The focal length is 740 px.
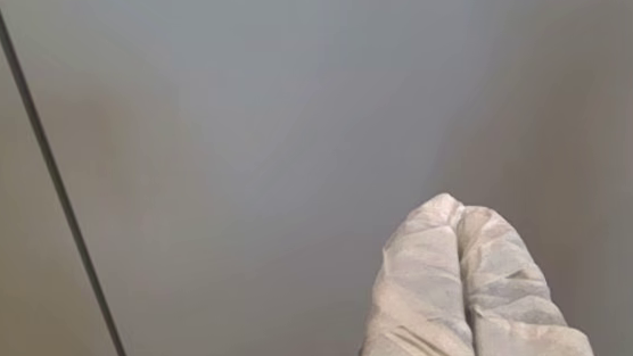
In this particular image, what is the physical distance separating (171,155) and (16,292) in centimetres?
11.2

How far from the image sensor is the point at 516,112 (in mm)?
417

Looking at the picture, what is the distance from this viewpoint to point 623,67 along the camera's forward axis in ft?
1.38

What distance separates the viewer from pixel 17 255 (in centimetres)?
38.3

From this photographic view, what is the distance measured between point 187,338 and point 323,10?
8.31 inches

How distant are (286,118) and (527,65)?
0.13 m

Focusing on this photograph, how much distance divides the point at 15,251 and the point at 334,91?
0.579 ft

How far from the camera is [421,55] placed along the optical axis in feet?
1.25

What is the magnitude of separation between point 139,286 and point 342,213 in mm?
118

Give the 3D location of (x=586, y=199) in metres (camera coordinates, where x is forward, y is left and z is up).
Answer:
(0.472, -0.175, -0.014)

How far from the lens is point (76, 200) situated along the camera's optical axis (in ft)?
1.23

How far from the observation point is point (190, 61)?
0.35 metres

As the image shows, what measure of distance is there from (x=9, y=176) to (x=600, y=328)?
0.43m

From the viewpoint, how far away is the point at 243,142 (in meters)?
0.38

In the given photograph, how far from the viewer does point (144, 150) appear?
370mm

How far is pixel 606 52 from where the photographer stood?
0.41m

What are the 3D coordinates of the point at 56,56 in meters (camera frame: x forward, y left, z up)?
(0.334, 0.109, 0.050)

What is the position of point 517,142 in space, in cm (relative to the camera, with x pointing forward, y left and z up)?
(42.9, -11.6, 2.0)
